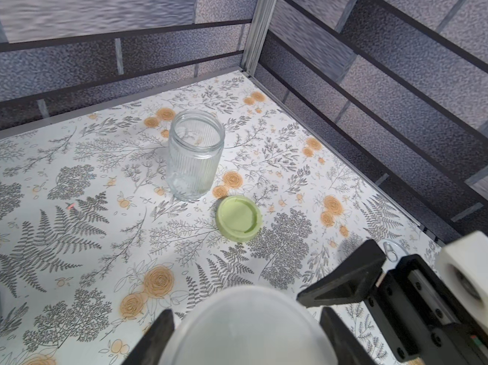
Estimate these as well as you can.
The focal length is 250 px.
(1) is the green lid thinner than 17 centimeters across
Format: JSON
Solution: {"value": true}
(2) Compute the depth of the wide jar in camera coordinates. I need it in centimetres. Format: JSON
Solution: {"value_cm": 36.9}
(3) From where this photo was taken, how far away is the green lid? I need it in centimetres. Format: JSON
Solution: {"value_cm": 43.7}
